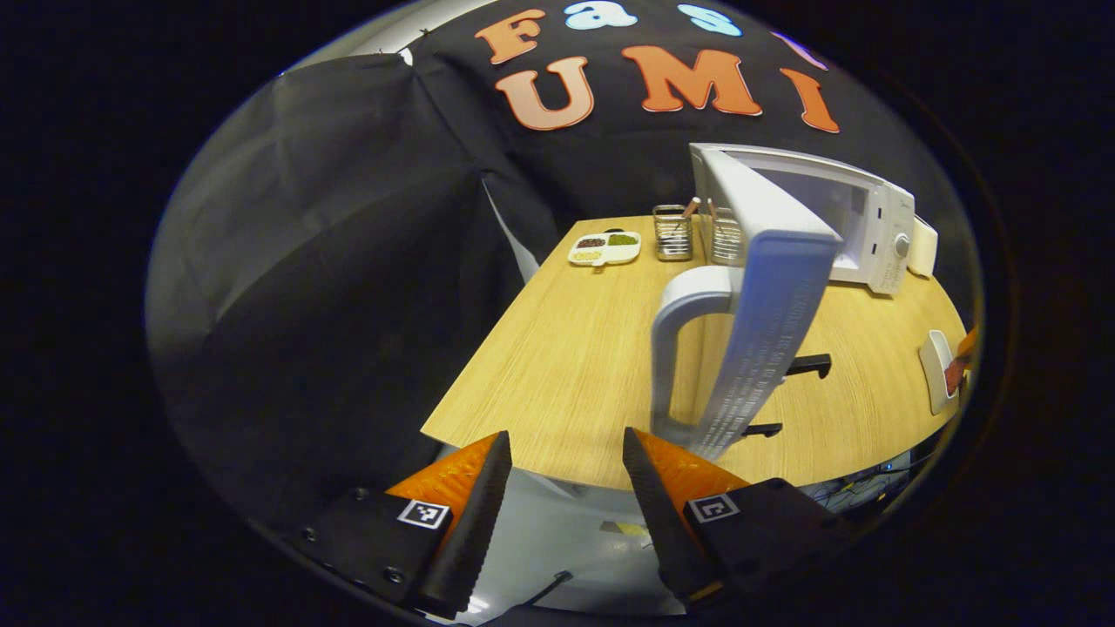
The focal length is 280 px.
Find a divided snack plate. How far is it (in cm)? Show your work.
Location: (604, 247)
Edge pixels: (569, 253), (641, 244)
Size in the image = sqrt((641 - 569)^2 + (253 - 244)^2) = 73 px
Physical size ≈ 16.3 cm
Distance = focal length * physical size / size in the image = 280 * 16.3 / 73 = 62.5 cm
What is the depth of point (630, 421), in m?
0.27
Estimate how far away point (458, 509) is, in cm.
6.8
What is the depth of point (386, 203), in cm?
55.4
